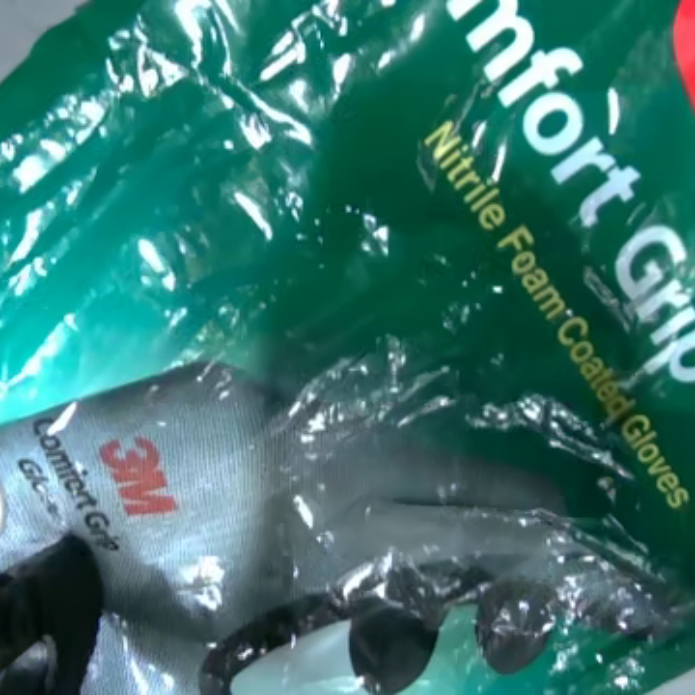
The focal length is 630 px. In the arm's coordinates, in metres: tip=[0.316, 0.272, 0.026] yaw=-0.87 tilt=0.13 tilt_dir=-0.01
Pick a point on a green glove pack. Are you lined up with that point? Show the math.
Green glove pack: pixel (439, 251)
Where the gripper would land: (414, 570)
Error right in the picture ~ 0.003 m
Error up in the picture ~ 0.049 m
Picture right, in the arm's axes = (cos(yaw), sin(yaw)) = (cos(-0.87), sin(-0.87)) = (0.645, -0.764)
Picture up, in the arm's axes = (-sin(yaw), cos(yaw)) = (0.764, 0.645)
Move = error right * picture right + error up * picture up = 0.003 * (0.645, -0.764) + 0.049 * (0.764, 0.645) = (0.039, 0.029) m
Target = tip + move = (0.316, 0.272) + (0.039, 0.029) = (0.355, 0.301) m
Distance to move = sqrt(0.039**2 + 0.029**2) = 0.049 m
Lined up (within 0.02 m)? 0.049 >= 0.02, so no
